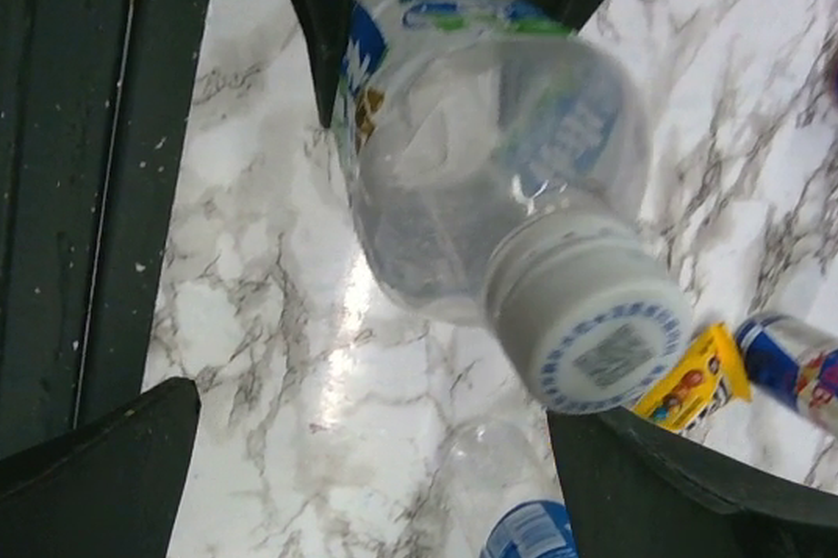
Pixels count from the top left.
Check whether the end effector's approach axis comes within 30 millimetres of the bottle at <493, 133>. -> No
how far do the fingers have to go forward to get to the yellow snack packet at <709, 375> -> About 138 millimetres, forward only.
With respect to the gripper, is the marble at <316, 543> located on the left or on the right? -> Left!
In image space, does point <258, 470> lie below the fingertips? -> Yes.
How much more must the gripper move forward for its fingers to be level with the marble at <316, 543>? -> 68 millimetres forward.
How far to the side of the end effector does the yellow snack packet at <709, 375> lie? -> Roughly 210 millimetres right.
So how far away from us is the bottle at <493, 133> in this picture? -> Depth: 118 millimetres.
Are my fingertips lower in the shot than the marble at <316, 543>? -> No.
